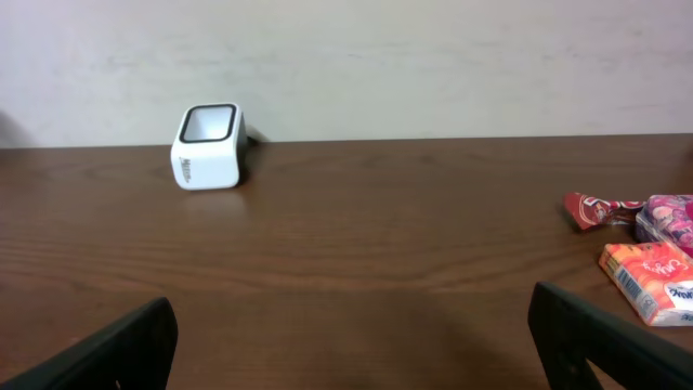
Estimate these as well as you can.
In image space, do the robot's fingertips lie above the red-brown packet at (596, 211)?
No.
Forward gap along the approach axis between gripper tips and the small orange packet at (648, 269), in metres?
0.17 m.
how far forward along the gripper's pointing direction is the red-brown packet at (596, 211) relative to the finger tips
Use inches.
10 in.
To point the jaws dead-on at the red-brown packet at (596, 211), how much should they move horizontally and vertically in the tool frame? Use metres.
Right 0.26 m, down 0.09 m.
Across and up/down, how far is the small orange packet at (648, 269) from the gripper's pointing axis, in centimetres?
Right 25 cm, down 11 cm.
